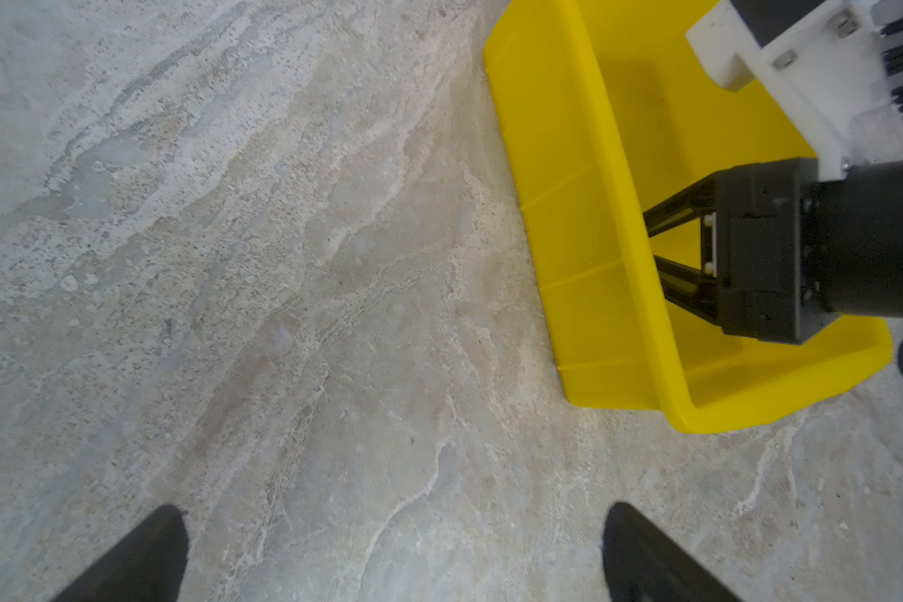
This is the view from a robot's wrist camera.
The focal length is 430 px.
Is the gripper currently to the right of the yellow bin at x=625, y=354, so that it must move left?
no
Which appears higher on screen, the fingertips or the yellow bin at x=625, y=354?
the yellow bin at x=625, y=354
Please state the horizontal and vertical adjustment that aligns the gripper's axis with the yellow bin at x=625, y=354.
10.6cm right, 2.9cm down
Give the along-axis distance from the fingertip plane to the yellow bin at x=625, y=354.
9.8cm
